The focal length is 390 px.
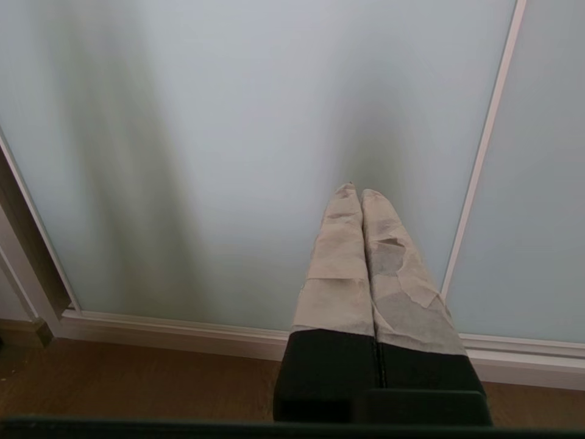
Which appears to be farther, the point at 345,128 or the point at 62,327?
the point at 62,327

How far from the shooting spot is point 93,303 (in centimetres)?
97.5

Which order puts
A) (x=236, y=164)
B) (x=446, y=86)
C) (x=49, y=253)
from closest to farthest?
(x=446, y=86) < (x=236, y=164) < (x=49, y=253)

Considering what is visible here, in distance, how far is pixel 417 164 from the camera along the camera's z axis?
62.0 centimetres

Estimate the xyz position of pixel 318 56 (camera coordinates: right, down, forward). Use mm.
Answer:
(38, -229, 551)

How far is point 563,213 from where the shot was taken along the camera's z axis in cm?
62.5

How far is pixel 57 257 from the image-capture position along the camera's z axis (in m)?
0.898

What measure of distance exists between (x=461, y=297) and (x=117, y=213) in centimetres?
70.0

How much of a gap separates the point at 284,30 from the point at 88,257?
25.36 inches

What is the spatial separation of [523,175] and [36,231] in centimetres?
97.8

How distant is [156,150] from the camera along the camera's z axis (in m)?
0.688

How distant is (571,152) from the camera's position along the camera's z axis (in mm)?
564

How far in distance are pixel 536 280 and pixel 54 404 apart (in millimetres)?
1046

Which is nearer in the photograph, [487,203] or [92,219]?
[487,203]

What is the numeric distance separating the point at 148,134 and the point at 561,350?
36.48 inches

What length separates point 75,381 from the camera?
943 millimetres

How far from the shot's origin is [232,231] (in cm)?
76.6

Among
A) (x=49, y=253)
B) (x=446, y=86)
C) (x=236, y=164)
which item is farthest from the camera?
(x=49, y=253)

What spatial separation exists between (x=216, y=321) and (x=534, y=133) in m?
0.749

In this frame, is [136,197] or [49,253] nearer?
[136,197]

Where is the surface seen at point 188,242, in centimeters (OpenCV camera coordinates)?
(-20.4, 4.6, 80.1)

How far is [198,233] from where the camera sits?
30.83 inches

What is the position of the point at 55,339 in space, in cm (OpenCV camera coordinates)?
(-60.7, 31.0, 105.2)
